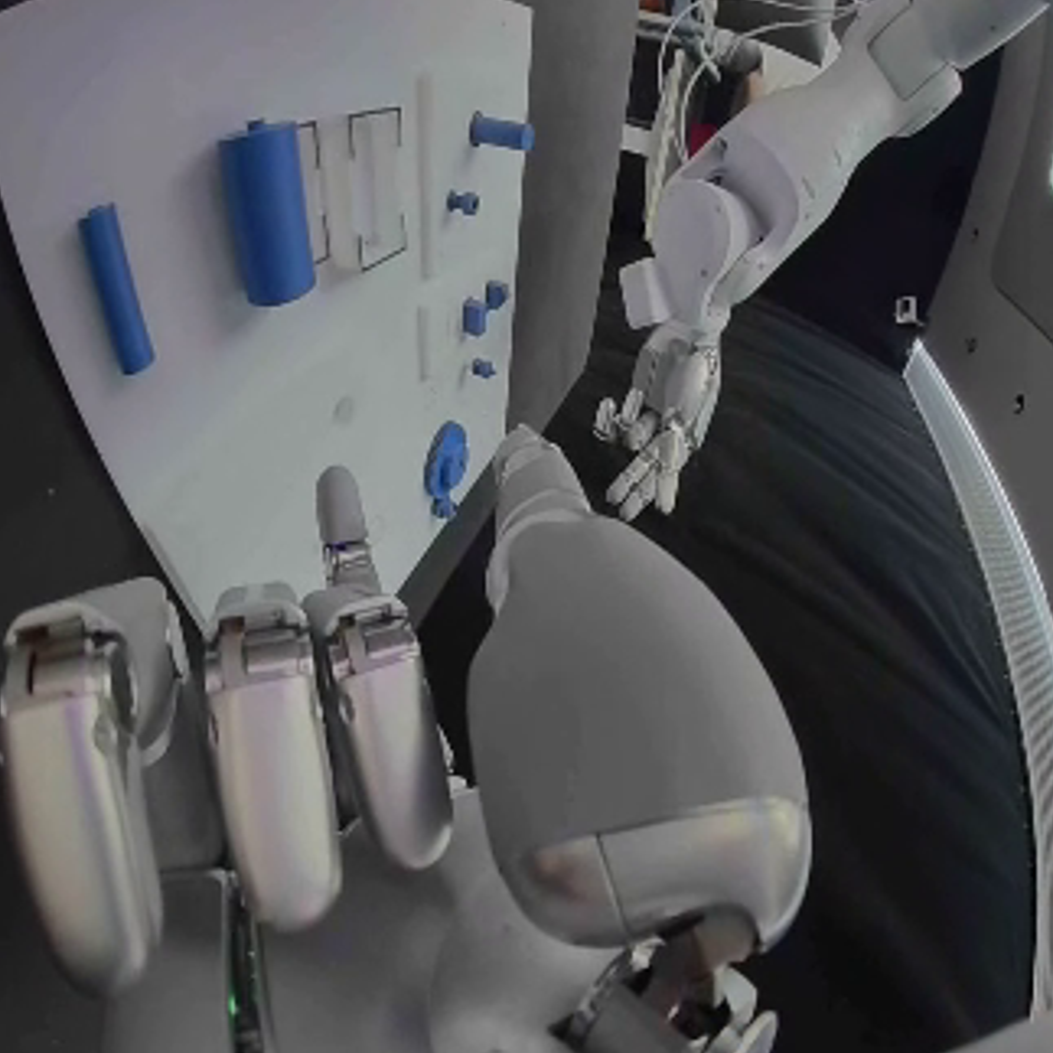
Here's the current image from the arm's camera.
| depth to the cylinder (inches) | 6 |
